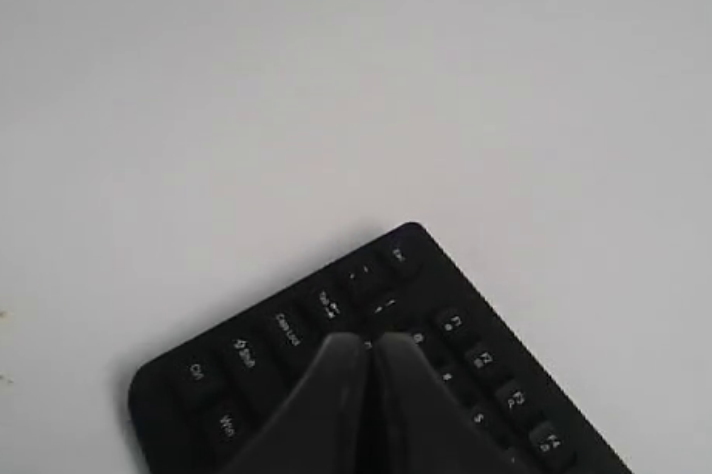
Fingertips to the keyboard seen at 237,360: how far? [centimeters] 18.2
